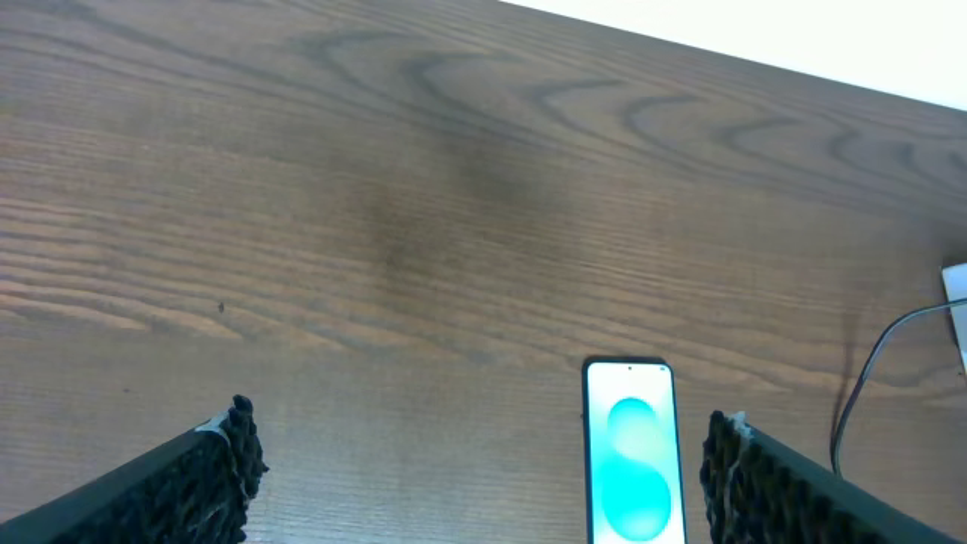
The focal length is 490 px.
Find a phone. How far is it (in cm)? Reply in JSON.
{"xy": [632, 460], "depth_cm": 37.2}
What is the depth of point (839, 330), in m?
0.455
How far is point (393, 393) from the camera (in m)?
0.355
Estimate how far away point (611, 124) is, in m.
0.466
